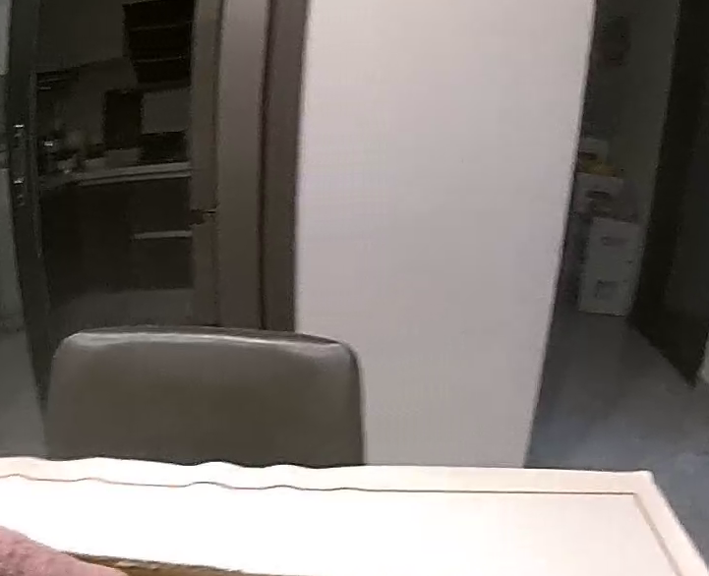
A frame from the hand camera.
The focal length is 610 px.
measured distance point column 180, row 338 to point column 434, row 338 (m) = 0.9
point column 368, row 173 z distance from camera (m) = 1.3
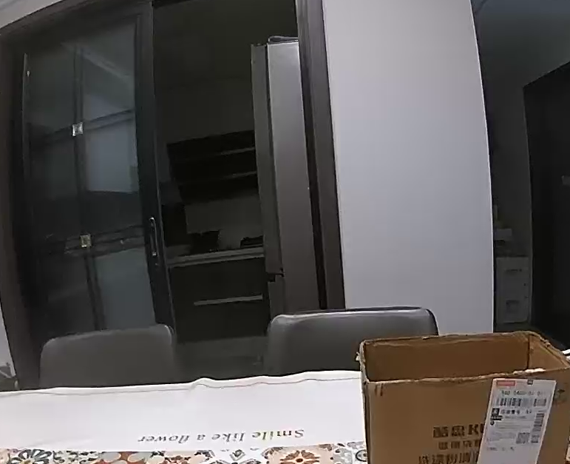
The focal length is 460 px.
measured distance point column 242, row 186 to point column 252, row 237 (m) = 0.4
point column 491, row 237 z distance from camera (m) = 1.6
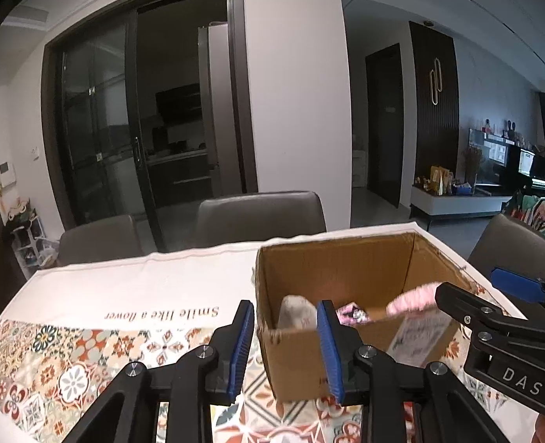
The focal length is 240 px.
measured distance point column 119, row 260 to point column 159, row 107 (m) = 3.2
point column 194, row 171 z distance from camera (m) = 3.1
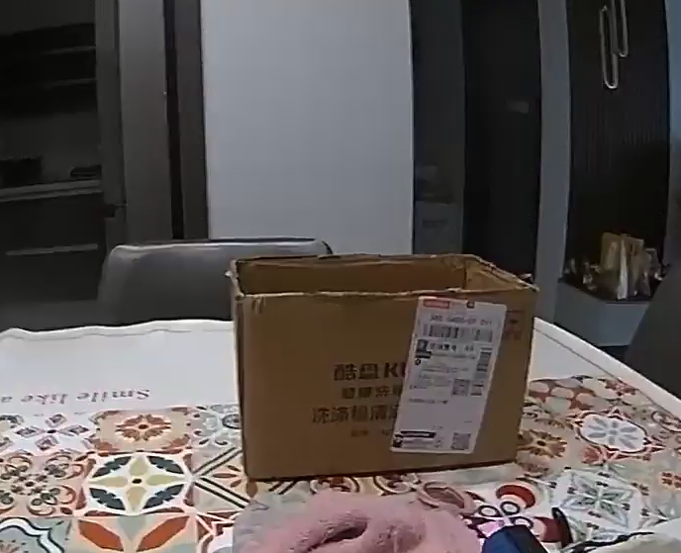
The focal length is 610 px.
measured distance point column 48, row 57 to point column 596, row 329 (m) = 3.3
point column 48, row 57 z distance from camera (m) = 3.2
